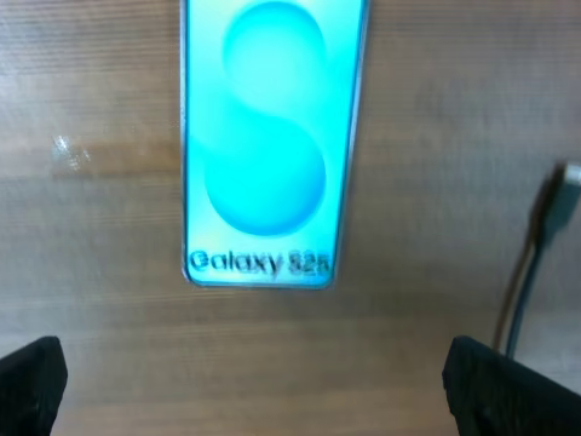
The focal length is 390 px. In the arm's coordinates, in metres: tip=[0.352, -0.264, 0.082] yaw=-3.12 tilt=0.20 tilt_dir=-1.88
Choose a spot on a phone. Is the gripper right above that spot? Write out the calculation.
Phone: at (270, 52)
Spot straight below the gripper: (244, 246)
Error right in the image ≈ 0.010 m
Error up in the image ≈ 0.080 m
Image right, in the arm's axes = (cos(yaw), sin(yaw)) = (cos(-3.12), sin(-3.12)) = (-1.000, -0.022)
Image up, in the arm's axes = (-sin(yaw), cos(yaw)) = (0.022, -1.000)
Move = error right × image right + error up × image up = 0.010 × (-1.000, -0.022) + 0.080 × (0.022, -1.000) = (-0.008, -0.080) m
Target = tip + move = (0.352, -0.264) + (-0.008, -0.080) = (0.344, -0.344) m
Length of the move = √((-0.008)² + (-0.080)²) = 0.080 m
Lined up (within 0.02 m)? 0.080 ≥ 0.02, so no
